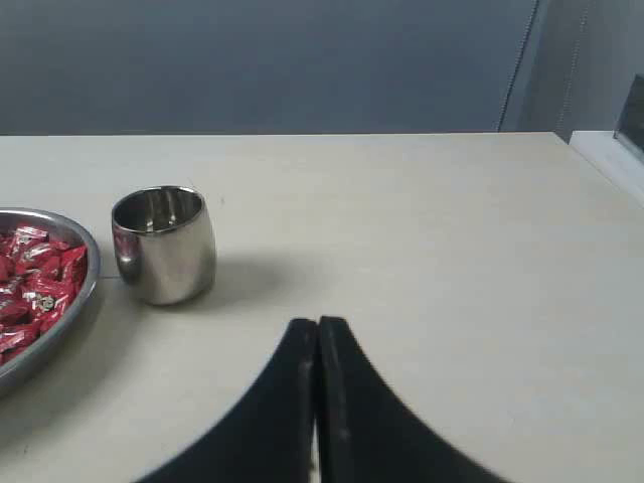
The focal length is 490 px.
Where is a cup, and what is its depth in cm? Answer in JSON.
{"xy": [164, 247], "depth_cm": 34.5}
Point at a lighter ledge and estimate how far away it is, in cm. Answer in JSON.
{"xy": [614, 160], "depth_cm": 60.6}
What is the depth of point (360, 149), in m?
0.635
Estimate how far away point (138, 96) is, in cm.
91.3
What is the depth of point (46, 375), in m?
0.333
